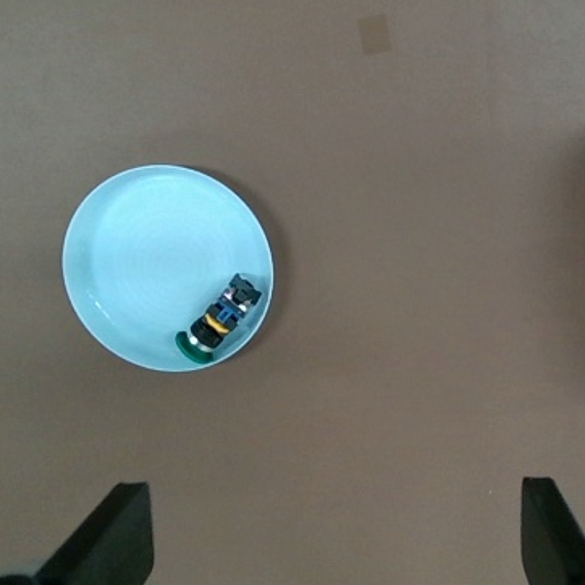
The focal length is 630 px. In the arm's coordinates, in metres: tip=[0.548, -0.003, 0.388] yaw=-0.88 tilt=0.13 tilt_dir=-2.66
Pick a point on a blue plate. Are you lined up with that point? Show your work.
Blue plate: pixel (157, 239)
Spot straight below the gripper: (380, 228)
Error right in the image: about -0.200 m
Error up in the image: about -0.008 m
Image right, in the arm's axes = (cos(yaw), sin(yaw)) = (cos(-0.88), sin(-0.88)) = (0.637, -0.771)
Image up, in the arm's axes = (-sin(yaw), cos(yaw)) = (0.771, 0.637)
Move = error right * image right + error up * image up = -0.200 * (0.637, -0.771) + (-0.008) * (0.771, 0.637) = (-0.134, 0.149) m
Goal = tip + move = (0.548, -0.003) + (-0.134, 0.149) = (0.414, 0.146) m
Length of the move = sqrt((-0.134)^2 + 0.149^2) = 0.200 m
Lined up (within 0.02 m)? 0.200 >= 0.02, so no
